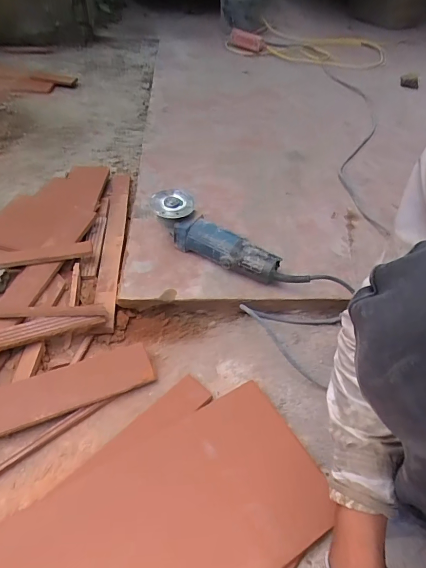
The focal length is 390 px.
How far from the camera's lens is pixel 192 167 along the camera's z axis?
1002 mm

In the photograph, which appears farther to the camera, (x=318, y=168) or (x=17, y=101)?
(x=17, y=101)

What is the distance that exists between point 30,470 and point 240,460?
0.950 ft

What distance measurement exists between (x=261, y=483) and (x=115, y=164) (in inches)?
33.44

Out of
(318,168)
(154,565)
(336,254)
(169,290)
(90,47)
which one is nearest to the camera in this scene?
(154,565)

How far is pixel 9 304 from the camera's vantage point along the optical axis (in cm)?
65.3

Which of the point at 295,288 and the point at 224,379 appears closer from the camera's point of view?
the point at 224,379

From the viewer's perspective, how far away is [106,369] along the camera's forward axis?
610 mm

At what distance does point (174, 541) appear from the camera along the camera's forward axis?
0.48m

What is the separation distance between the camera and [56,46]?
1533 mm

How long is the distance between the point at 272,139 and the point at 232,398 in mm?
859

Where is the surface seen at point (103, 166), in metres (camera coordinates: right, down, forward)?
(-0.289, -0.310, 1.024)

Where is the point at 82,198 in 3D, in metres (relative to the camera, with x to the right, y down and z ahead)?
(-0.291, -0.189, 0.862)

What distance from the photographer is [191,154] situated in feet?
3.41

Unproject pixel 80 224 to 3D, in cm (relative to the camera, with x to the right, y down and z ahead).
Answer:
(-29.7, -13.2, 86.6)

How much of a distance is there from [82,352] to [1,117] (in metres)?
0.89

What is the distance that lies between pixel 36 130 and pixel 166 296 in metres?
0.77

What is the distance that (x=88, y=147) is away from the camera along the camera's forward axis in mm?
1089

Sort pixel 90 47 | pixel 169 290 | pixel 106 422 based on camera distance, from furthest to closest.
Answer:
pixel 90 47
pixel 169 290
pixel 106 422

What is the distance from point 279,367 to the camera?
65.6cm

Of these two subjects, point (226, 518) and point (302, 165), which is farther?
point (302, 165)

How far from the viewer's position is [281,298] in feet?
2.31

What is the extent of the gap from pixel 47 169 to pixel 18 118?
274 millimetres
